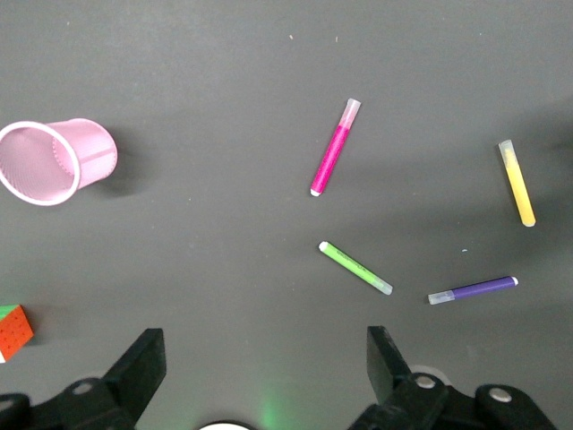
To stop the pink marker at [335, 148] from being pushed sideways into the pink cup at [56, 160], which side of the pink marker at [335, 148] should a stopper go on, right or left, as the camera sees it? Left.
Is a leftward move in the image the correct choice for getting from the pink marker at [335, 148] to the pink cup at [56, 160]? Yes.
